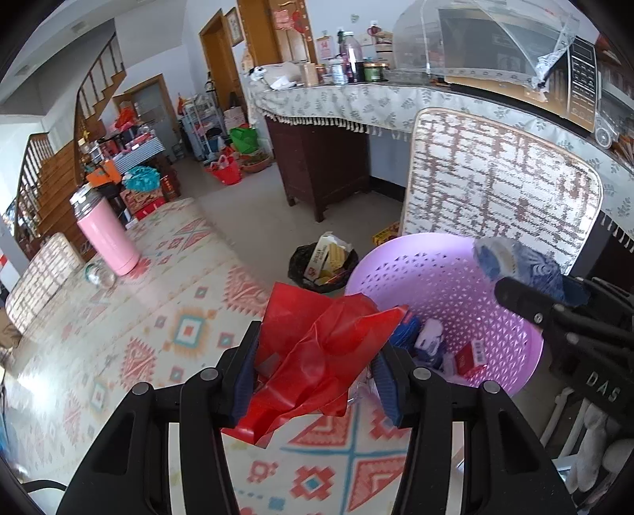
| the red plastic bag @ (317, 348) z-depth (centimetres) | 9.6 |
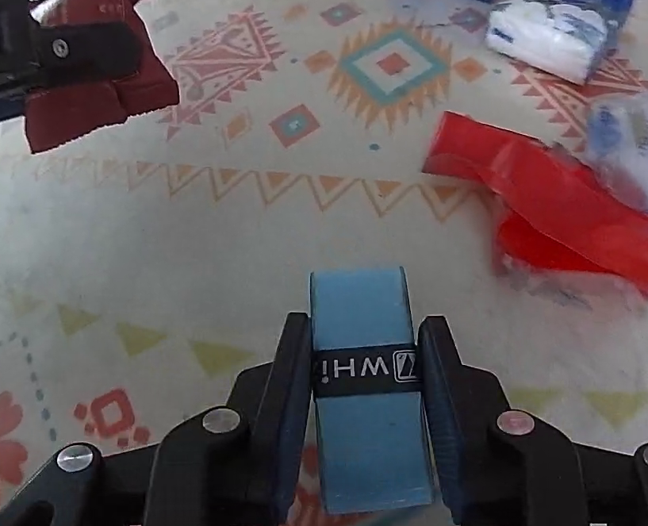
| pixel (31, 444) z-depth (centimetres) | 14.3 |
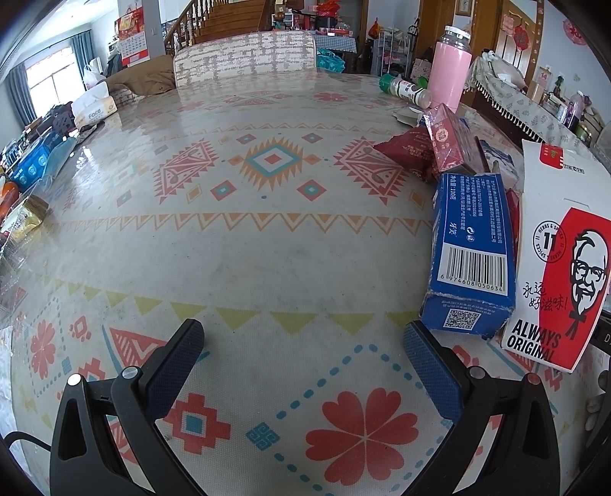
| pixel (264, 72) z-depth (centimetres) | 49.8 |
